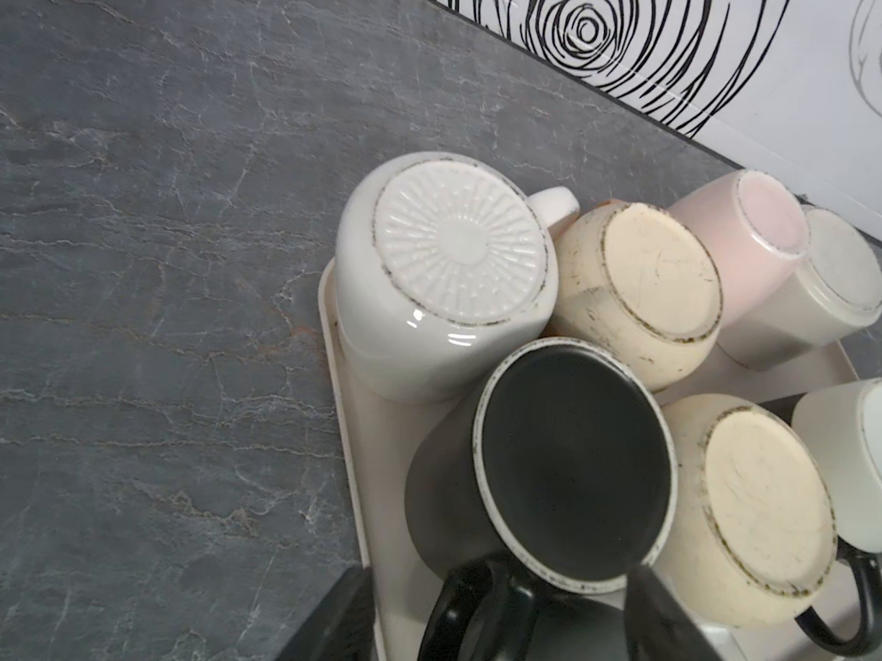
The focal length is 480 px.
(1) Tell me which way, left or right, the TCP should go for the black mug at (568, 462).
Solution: Right.
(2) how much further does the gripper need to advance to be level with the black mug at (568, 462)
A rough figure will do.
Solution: Approx. 6 centimeters.
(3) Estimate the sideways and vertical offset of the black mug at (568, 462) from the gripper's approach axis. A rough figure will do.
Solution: Right by 2 centimeters and down by 3 centimeters.
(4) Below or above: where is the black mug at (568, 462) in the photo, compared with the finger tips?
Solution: Above.
